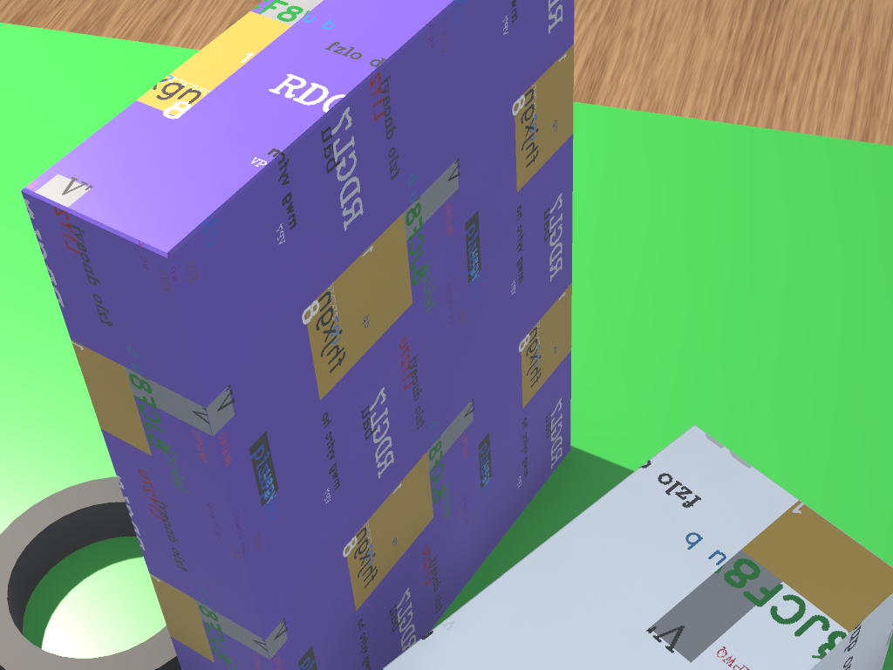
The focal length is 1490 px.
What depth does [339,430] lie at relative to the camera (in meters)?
0.470

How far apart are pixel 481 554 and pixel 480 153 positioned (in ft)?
0.666

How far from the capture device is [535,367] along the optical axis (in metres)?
0.590

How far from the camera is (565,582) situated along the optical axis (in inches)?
21.19

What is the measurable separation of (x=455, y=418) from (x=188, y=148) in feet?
0.612

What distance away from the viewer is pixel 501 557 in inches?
24.63

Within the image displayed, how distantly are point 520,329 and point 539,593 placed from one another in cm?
9.9

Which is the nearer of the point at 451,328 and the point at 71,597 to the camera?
the point at 451,328

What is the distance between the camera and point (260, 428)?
42.9 cm

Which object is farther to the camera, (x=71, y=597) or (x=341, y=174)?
(x=71, y=597)

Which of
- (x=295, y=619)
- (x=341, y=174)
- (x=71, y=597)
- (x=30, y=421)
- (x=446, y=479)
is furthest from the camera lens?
(x=30, y=421)

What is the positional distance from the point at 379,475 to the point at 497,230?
0.306ft

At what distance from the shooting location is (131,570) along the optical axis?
0.631 m

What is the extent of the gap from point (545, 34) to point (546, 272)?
0.107m

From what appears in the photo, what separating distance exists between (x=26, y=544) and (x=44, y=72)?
37.5cm

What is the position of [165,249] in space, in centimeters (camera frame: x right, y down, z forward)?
(-6.8, -2.1, 36.3)

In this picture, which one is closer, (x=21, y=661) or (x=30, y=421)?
(x=21, y=661)

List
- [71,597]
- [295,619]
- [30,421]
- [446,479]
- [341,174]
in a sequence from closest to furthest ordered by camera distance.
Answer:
[341,174] < [295,619] < [446,479] < [71,597] < [30,421]

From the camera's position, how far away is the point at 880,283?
72.8 cm

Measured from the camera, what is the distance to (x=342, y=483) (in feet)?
1.594

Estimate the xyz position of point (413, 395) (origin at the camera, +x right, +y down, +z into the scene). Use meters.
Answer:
(-0.011, 0.021, 0.506)

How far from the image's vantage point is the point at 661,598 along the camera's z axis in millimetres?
531

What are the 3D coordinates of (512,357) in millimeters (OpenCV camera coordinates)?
(25, 8, 567)
